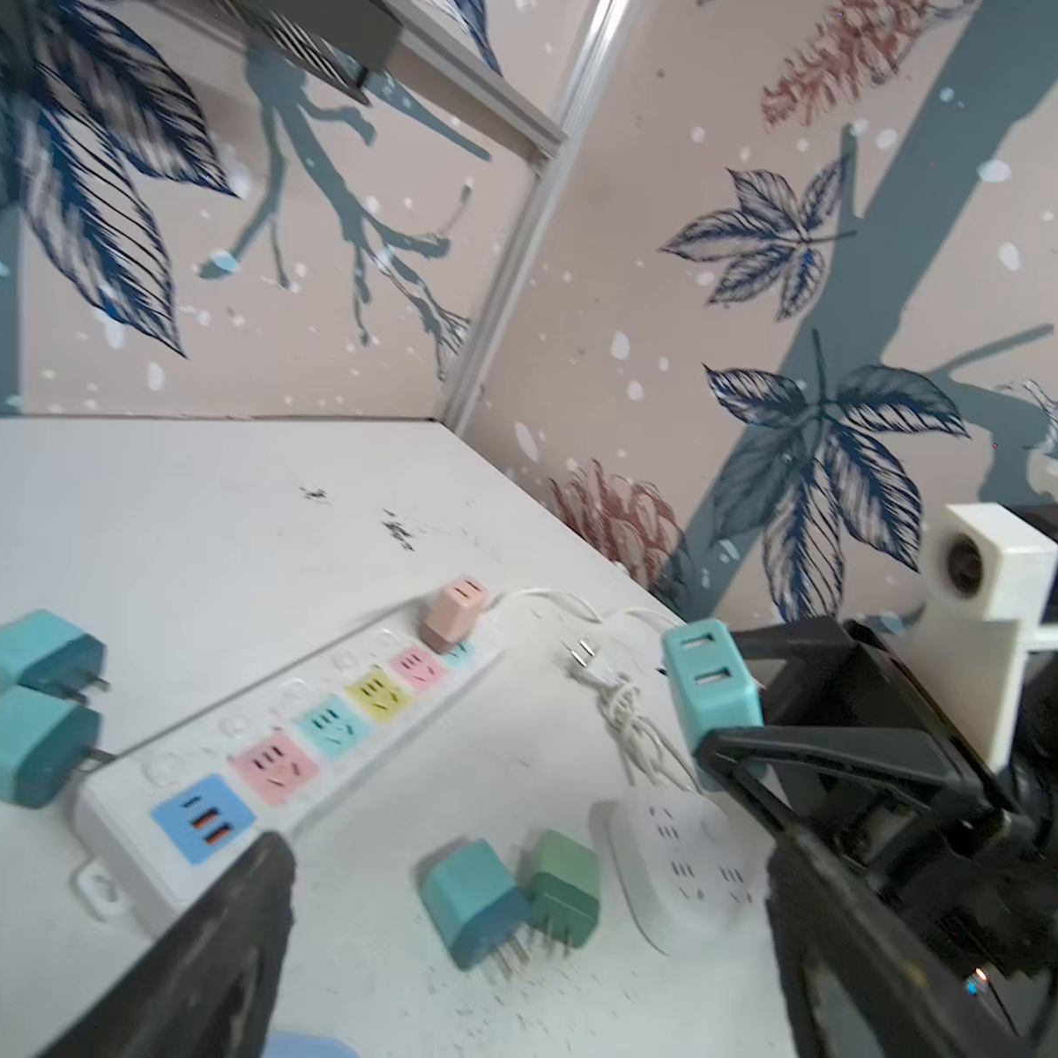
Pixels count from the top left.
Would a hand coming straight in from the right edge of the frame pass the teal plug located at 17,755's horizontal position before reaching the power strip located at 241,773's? no
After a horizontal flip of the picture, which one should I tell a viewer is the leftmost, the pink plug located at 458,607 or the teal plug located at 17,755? the pink plug
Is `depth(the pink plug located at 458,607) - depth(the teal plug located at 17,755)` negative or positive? positive
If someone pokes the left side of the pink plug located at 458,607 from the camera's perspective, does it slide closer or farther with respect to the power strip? farther
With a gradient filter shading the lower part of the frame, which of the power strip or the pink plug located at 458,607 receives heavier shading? the power strip
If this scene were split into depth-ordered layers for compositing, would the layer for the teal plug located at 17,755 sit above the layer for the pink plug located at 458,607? yes
